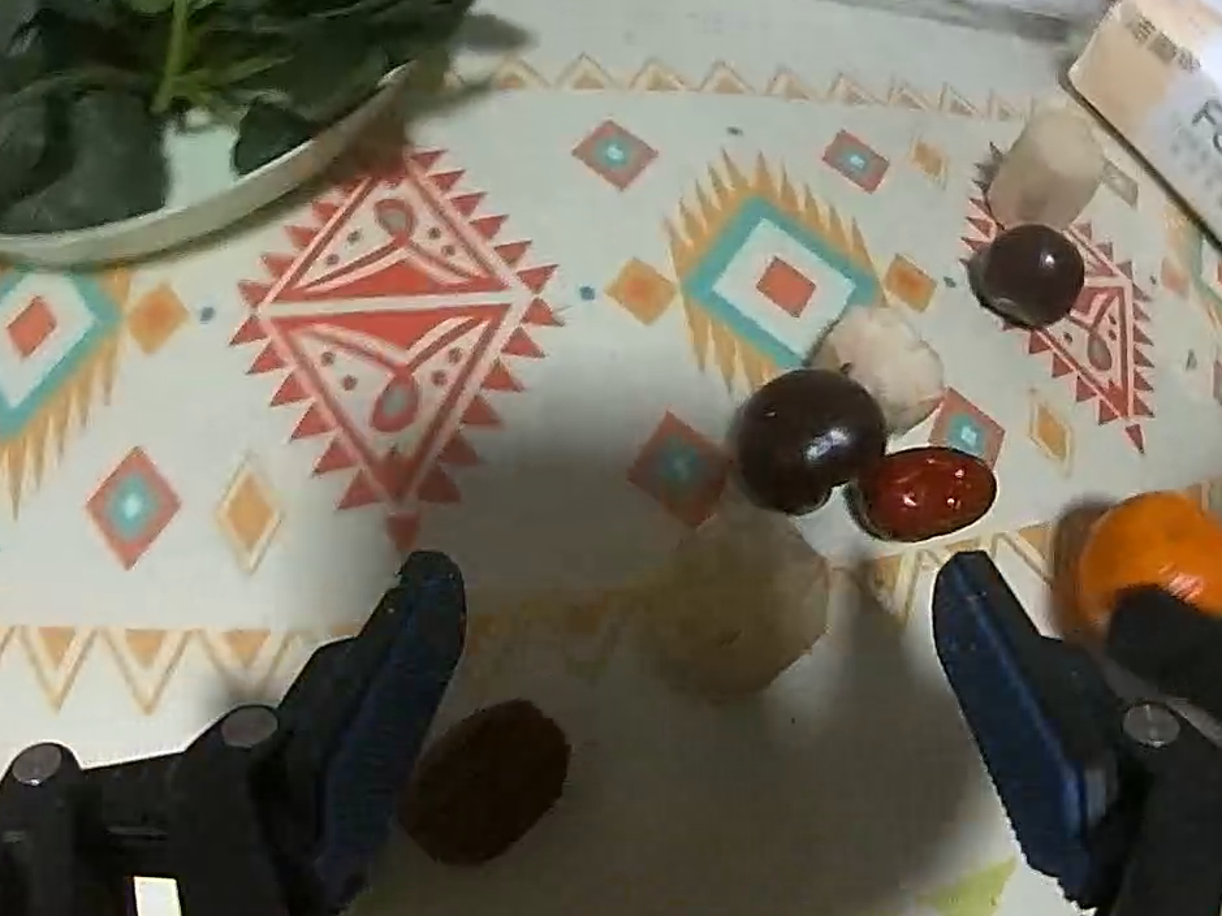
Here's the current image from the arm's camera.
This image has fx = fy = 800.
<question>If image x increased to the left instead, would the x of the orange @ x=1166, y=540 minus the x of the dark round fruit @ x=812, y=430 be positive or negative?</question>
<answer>negative</answer>
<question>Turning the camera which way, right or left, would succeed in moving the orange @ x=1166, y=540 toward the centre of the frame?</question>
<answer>right</answer>
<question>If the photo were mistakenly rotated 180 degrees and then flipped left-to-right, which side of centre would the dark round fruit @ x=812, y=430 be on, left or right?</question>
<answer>right</answer>
